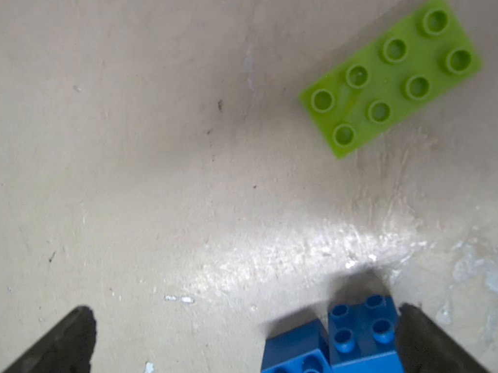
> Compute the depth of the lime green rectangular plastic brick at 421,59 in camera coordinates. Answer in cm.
Estimated at 12.9 centimetres.
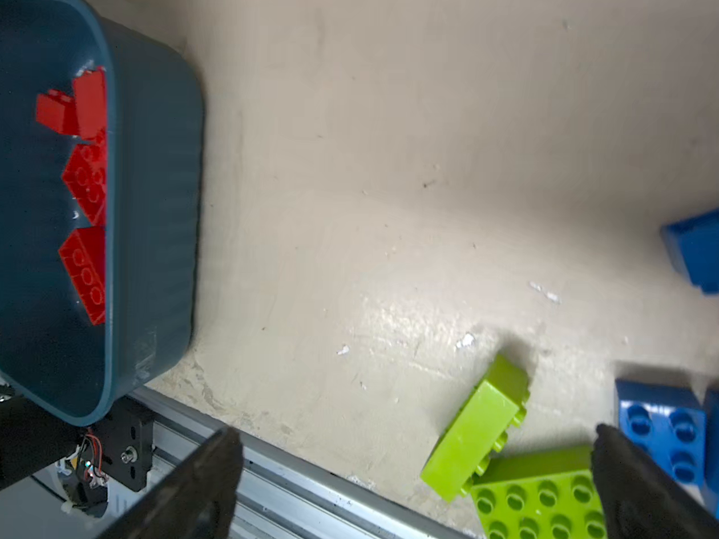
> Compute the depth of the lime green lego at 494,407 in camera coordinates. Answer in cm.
Estimated at 18.0 centimetres.
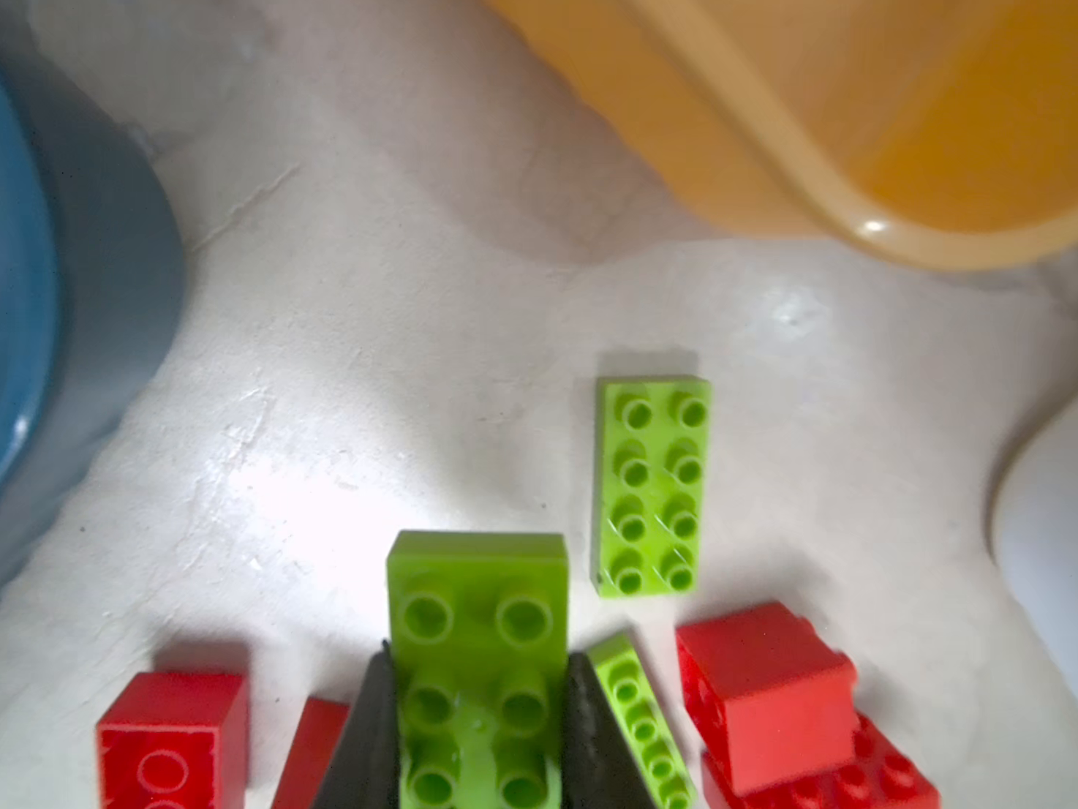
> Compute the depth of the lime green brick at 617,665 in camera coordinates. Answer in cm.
Estimated at 16.2 centimetres.
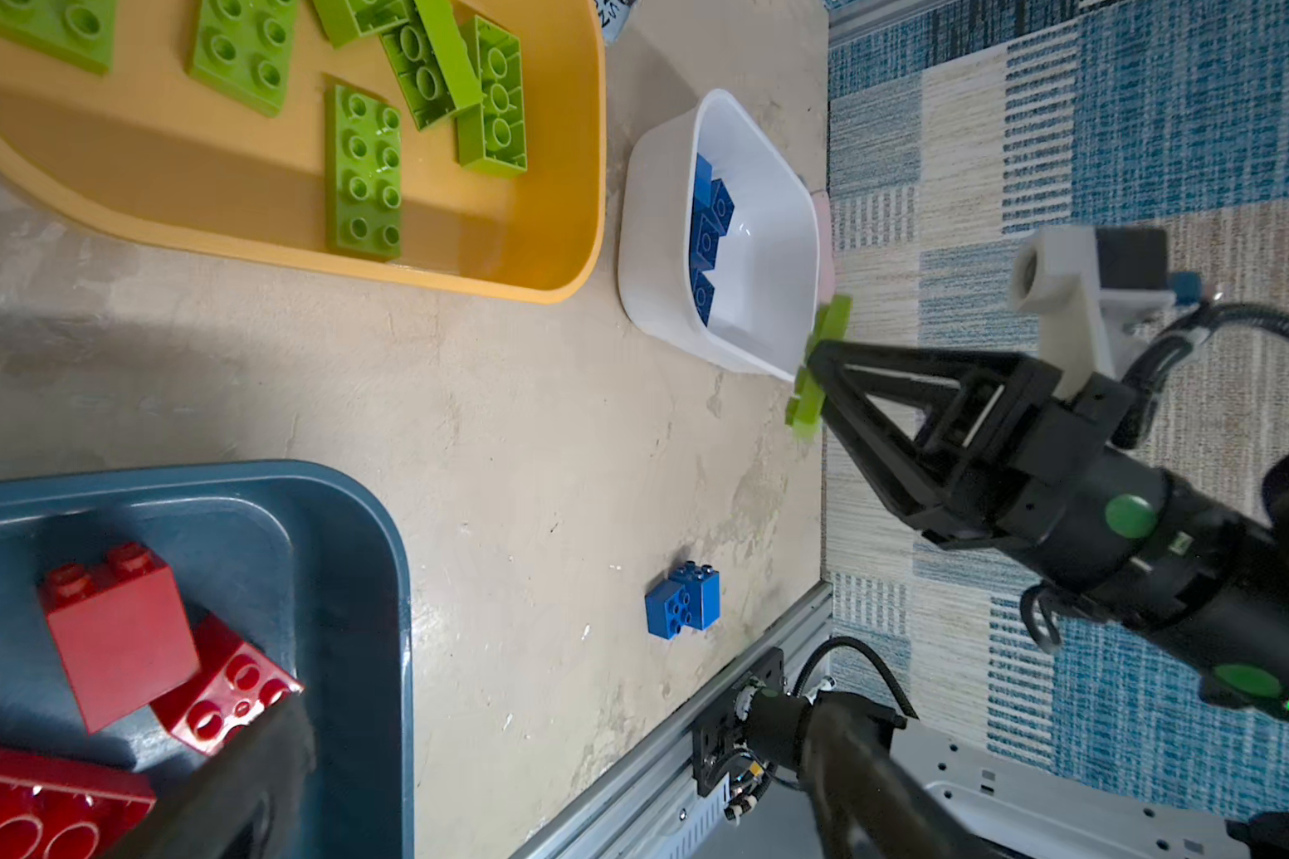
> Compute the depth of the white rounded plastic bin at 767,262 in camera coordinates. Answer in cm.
Estimated at 54.4 centimetres.
